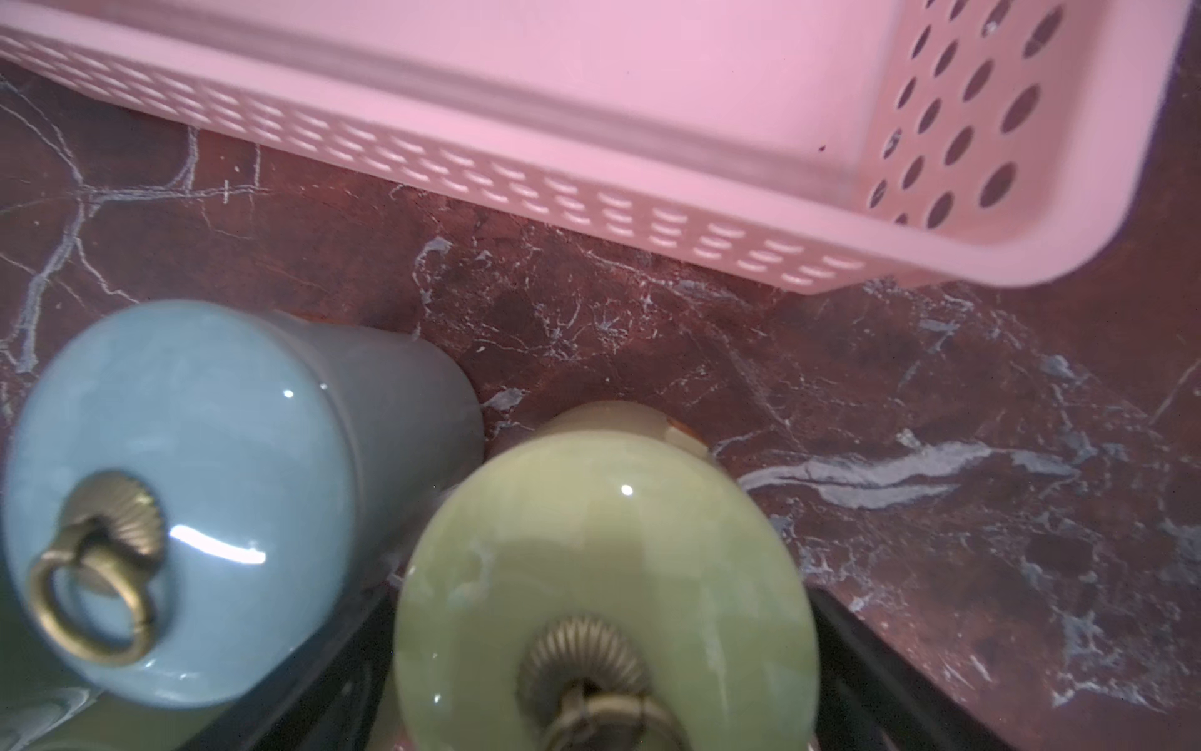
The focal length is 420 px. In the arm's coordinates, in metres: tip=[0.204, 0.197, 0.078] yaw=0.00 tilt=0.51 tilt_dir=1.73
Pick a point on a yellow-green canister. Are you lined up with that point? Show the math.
Yellow-green canister: at (605, 521)
Spot straight below the gripper: (592, 610)
Offset right in the image ~ 0.004 m
Offset up in the image ~ 0.026 m
Image right, in the arm's axes = (cos(yaw), sin(yaw)) = (cos(0.00), sin(0.00)) = (1.000, 0.000)
Image up, in the arm's axes = (-sin(yaw), cos(yaw)) = (0.000, 1.000)
Move = offset right * image right + offset up * image up = 0.004 * (1.000, 0.000) + 0.026 * (0.000, 1.000) = (0.004, 0.026) m
Goal = tip + move = (0.204, 0.197) + (0.004, 0.026) = (0.208, 0.223) m
Distance to move = sqrt(0.004**2 + 0.026**2) = 0.026 m
Lined up (within 0.02 m)? 0.026 >= 0.02, so no
